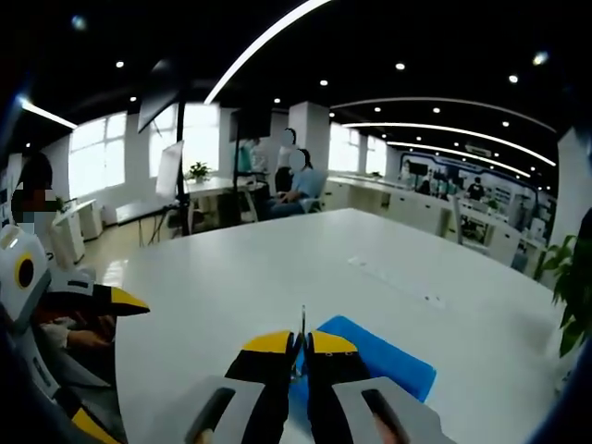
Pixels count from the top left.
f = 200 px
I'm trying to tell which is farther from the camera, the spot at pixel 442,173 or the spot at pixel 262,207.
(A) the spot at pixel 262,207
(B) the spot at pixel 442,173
(B)
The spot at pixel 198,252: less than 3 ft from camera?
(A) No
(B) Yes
(B)
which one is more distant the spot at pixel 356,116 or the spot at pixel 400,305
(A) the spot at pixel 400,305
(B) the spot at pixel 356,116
(B)
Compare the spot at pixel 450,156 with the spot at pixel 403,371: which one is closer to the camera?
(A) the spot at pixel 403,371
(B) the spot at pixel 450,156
(A)
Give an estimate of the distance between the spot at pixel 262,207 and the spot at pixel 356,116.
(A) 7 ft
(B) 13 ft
(B)
